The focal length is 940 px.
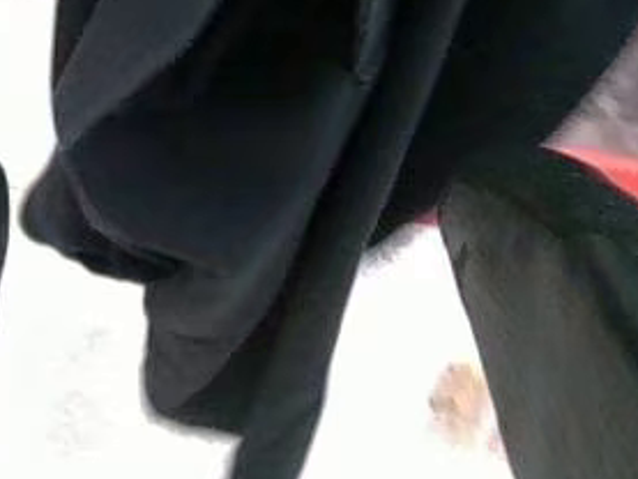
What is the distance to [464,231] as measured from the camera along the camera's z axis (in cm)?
10.5

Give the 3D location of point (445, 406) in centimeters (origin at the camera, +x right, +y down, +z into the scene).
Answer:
(10.5, 14.1, 85.4)

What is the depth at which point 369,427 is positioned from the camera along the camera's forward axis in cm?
82.7

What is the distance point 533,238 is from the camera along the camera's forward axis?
8.8 centimetres

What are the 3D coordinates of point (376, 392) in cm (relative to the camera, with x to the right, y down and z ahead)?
(4.6, 13.0, 84.2)

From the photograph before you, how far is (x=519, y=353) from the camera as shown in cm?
9.2

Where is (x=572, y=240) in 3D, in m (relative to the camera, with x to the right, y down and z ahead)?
(0.021, 0.000, 0.082)

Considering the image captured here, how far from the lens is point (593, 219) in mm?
83

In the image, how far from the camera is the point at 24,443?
2.434 ft

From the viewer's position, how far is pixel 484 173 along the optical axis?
10.1 cm

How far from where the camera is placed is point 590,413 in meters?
0.08

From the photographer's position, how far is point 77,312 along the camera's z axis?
2.632 ft
